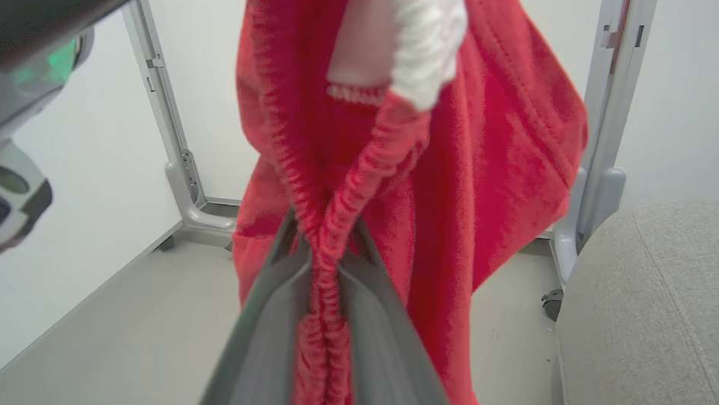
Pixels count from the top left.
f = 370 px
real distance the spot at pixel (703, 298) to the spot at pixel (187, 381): 72 cm
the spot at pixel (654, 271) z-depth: 39 cm
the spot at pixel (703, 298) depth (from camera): 34 cm
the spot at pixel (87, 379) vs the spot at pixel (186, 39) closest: the spot at pixel (87, 379)
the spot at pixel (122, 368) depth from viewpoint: 69 cm
